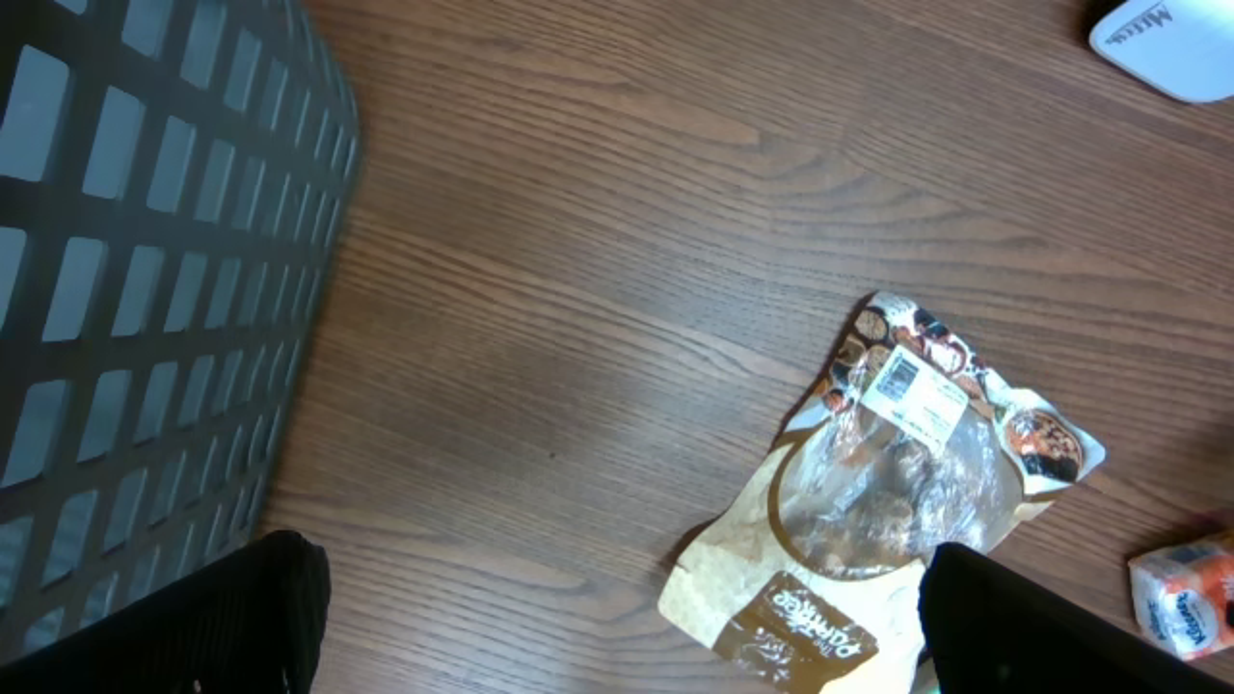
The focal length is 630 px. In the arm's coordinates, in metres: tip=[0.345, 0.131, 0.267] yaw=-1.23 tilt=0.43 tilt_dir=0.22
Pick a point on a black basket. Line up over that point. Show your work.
Black basket: at (182, 145)
Going straight down, the gripper lands at: (591, 392)
Gap right in the image ≈ -0.123 m
Gap up in the image ≈ 0.089 m
Image right, in the arm's axes = (cos(yaw), sin(yaw)) = (cos(-1.23), sin(-1.23)) = (0.334, -0.942)
Image up, in the arm's axes = (-sin(yaw), cos(yaw)) = (0.942, 0.334)
Move = gap right · image right + gap up · image up = -0.123 · (0.334, -0.942) + 0.089 · (0.942, 0.334) = (0.043, 0.146) m
Target = tip + move = (0.345, 0.131) + (0.043, 0.146) = (0.388, 0.277) m
Length of the move = √(0.043² + 0.146²) = 0.152 m
Lined up before moving (within 0.02 m)? 0.152 ≥ 0.02, so no
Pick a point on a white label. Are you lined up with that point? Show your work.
White label: at (914, 398)
Going straight down, the gripper lands at: (591, 392)
Gap right in the image ≈ 0.179 m
Gap up in the image ≈ 0.001 m
Image right, in the arm's axes = (cos(yaw), sin(yaw)) = (cos(-1.23), sin(-1.23)) = (0.334, -0.942)
Image up, in the arm's axes = (-sin(yaw), cos(yaw)) = (0.942, 0.334)
Move = gap right · image right + gap up · image up = 0.179 · (0.334, -0.942) + 0.001 · (0.942, 0.334) = (0.061, -0.168) m
Target = tip + move = (0.345, 0.131) + (0.061, -0.168) = (0.406, -0.037) m
Length of the move = √(0.061² + (-0.168)²) = 0.179 m
Lined up (within 0.02 m)? 0.179 ≥ 0.02, so no
